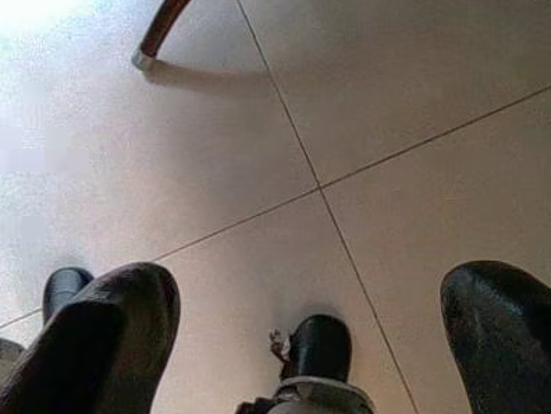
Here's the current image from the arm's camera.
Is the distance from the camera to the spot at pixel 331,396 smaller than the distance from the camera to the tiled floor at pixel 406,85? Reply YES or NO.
YES
